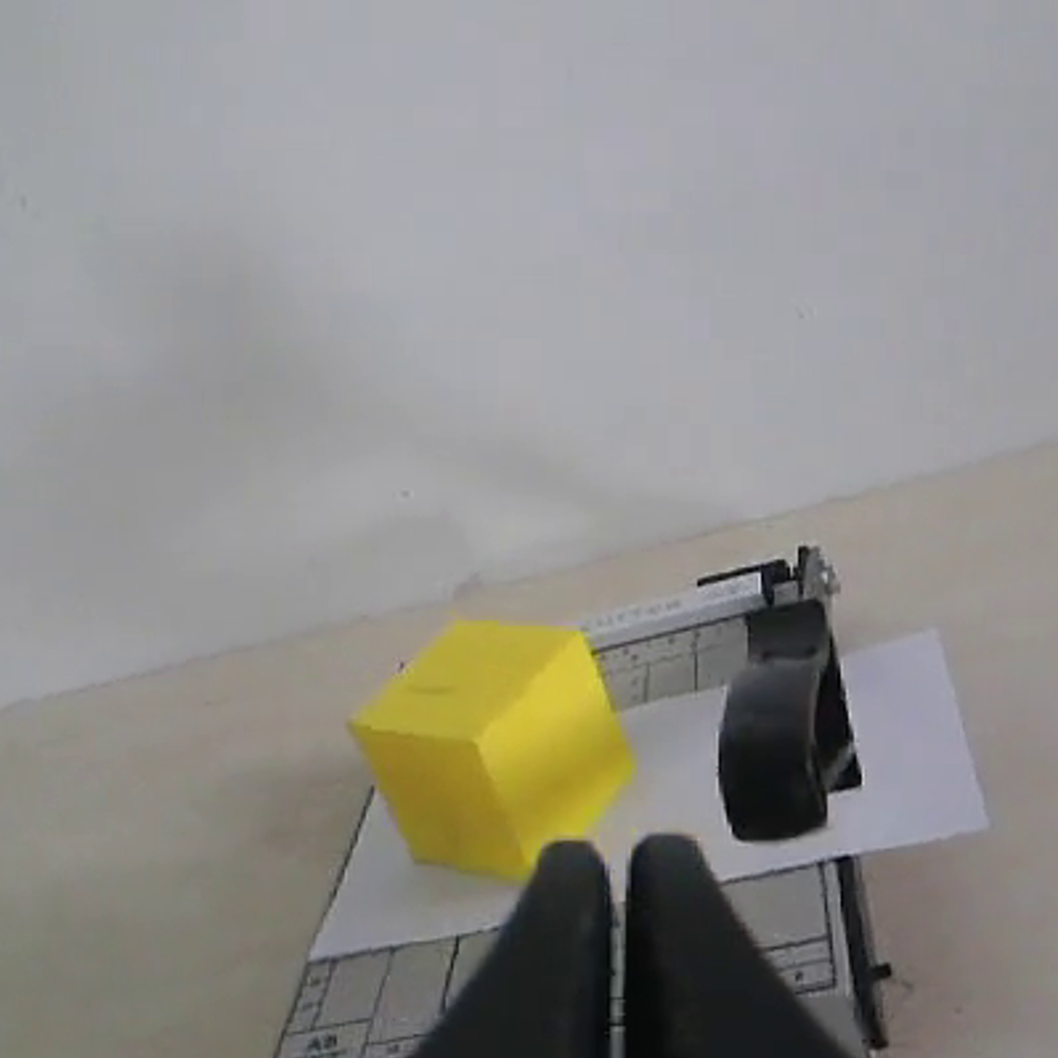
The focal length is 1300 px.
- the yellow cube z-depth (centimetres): 40
